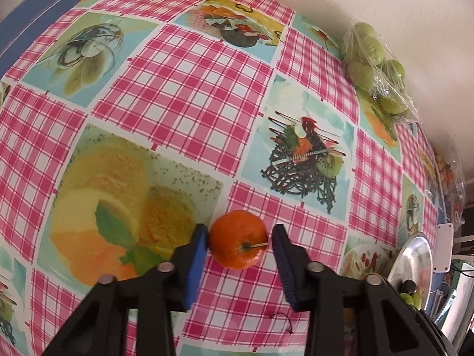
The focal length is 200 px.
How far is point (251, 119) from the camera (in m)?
0.162
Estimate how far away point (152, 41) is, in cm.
14.6
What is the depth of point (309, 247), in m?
0.156
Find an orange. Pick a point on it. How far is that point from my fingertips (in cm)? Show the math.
Where the fingertips would meet: pixel (237, 230), depth ≈ 13.1 cm
Orange: pixel (238, 228), depth ≈ 11.1 cm
Forward = object depth − fingertip depth = 11.1 − 13.1 = -2.0 cm
Right of the fingertips ≈ 0.0 cm
Down from the fingertips ≈ -0.6 cm
Straight-line distance = √(forward² + right² + down²) = √((-2.0)² + 0.0² + (-0.6)²) = 2.1 cm
